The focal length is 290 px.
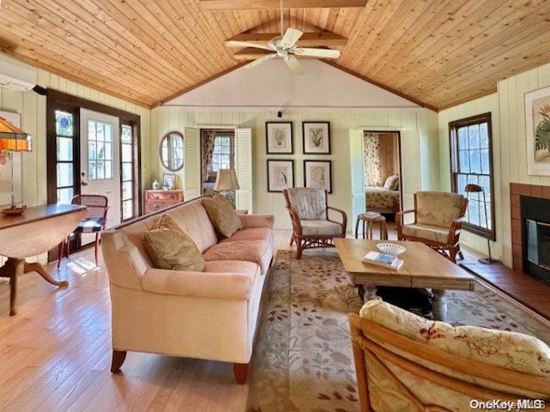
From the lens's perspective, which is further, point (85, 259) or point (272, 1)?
point (85, 259)

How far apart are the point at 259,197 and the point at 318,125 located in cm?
188

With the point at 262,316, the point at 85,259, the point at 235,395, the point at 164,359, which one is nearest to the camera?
the point at 235,395

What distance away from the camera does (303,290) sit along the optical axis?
9.78 feet

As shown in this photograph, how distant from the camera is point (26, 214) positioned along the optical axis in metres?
2.83

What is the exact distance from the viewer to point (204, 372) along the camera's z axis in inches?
70.5

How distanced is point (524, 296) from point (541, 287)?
451mm

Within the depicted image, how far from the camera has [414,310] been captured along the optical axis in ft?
8.09

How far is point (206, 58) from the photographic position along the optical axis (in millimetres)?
4980

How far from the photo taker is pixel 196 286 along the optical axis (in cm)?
163

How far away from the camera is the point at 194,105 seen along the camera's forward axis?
595 cm

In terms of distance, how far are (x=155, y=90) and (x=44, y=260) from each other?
11.1 ft

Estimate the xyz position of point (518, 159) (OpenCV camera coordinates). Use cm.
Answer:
(294, -57, 353)

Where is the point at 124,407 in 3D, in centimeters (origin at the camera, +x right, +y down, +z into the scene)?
(-78, 104, 151)

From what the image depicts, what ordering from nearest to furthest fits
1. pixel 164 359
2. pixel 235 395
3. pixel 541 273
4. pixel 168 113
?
pixel 235 395, pixel 164 359, pixel 541 273, pixel 168 113

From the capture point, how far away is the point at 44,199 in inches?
146

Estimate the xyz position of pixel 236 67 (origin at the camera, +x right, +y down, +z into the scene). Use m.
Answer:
(-0.76, -2.77, 5.83)

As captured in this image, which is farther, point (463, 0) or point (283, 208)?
point (283, 208)

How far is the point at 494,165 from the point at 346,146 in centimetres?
255

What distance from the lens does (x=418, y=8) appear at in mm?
3035

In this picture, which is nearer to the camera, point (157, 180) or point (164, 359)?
point (164, 359)

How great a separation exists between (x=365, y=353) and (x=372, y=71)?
5500 mm

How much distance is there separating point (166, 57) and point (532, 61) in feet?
15.2
